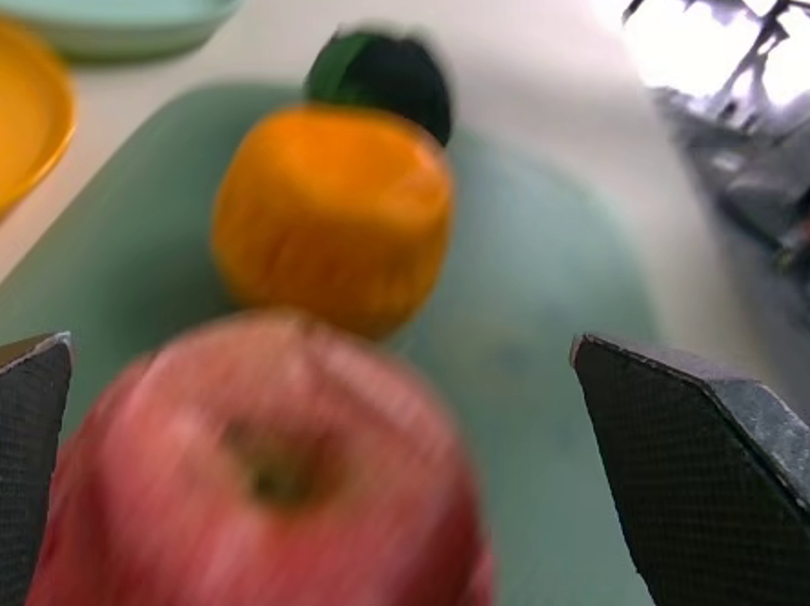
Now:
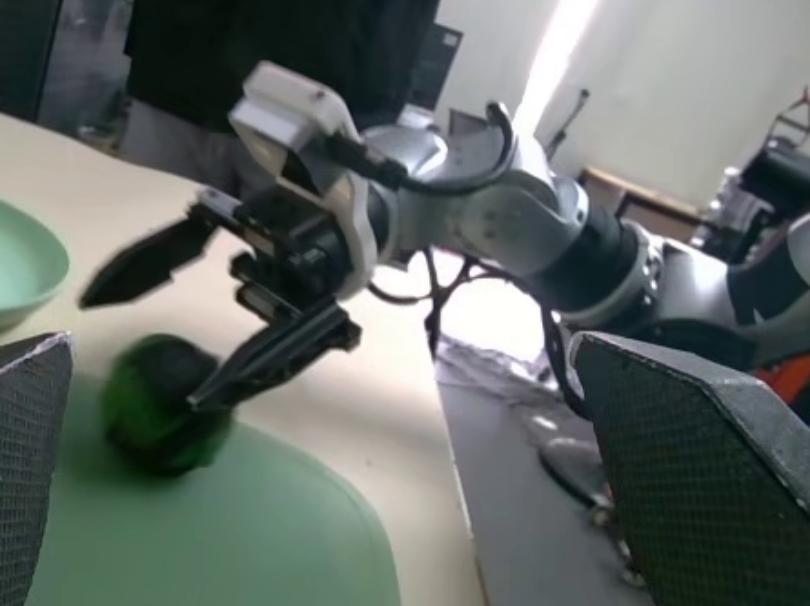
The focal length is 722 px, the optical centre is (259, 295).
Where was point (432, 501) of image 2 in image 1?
[653, 201]
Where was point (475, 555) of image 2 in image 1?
[705, 252]
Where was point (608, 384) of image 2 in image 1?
on the gripper
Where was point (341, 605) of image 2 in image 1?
[570, 292]
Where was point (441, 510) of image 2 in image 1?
[664, 210]
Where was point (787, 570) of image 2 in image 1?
on the gripper
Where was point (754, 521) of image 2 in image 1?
on the gripper
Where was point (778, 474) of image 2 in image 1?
on the gripper
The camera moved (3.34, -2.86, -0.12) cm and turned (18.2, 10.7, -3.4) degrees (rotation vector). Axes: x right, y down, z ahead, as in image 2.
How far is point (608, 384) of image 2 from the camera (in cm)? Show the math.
In image 1: it moves with the camera, so can't triangulate
Estimated depth ≈ 9.5 cm
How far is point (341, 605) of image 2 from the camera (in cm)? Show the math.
In image 1: (570, 292)
Lens distortion: small
Without the rotation = (570, 292) rotated by (-18.2, -10.7, 3.4) degrees = (424, 537)
Disparity in x = 424 − 341 = 83 px
Pixels from centre = 424 − 259 = 165 px
Depth = (focal length × move right − pixels from centre × move ahead) / disparity = (722 × 3.34 − 165 × (-0.12)) / 83 = (2411.48 − (-19.8)) / 83 = 2431.28 / 83 = 29.3 cm
